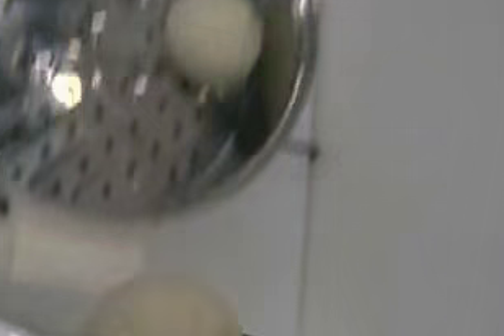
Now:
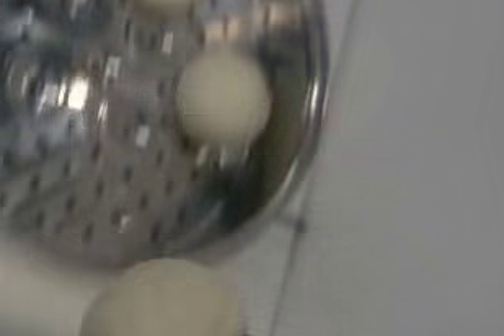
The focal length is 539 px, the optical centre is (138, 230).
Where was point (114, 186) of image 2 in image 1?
[123, 140]
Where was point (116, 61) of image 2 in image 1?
[101, 16]
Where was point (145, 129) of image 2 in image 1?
[142, 79]
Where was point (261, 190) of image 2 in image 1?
[268, 114]
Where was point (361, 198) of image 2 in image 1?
[368, 111]
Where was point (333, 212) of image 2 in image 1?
[343, 132]
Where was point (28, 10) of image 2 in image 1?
out of view
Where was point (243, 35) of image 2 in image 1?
out of view
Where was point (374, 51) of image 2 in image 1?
out of view
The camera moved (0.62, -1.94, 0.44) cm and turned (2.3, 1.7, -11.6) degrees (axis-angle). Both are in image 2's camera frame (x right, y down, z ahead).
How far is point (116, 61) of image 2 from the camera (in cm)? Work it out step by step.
In image 1: (101, 16)
Lens distortion: small
With the camera's turn undone = (101, 16) rotated by (-2.3, -1.7, 11.6) degrees = (127, 36)
Shift in y = 36 - 61 = -25 px
Pixels from centre = 36 - 230 = -194 px
Depth = (focal length * move down - pixels from centre * move ahead) / shift = (539 * (-1.94) - (-194) * 0.44) / (-25) = (-1045.66 - (-85.36)) / (-25) = -960.3 / (-25) = 38.4 cm
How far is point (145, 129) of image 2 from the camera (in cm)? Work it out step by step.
In image 1: (142, 79)
Lens distortion: small
With the camera's turn undone = (142, 79) rotated by (-2.3, -1.7, 11.6) degrees = (154, 104)
Shift in y = 104 - 129 = -25 px
Pixels from centre = 104 - 230 = -126 px
Depth = (focal length * move down - pixels from centre * move ahead) / shift = (539 * (-1.94) - (-126) * 0.44) / (-25) = (-1045.66 - (-55.44)) / (-25) = -990.22 / (-25) = 39.6 cm
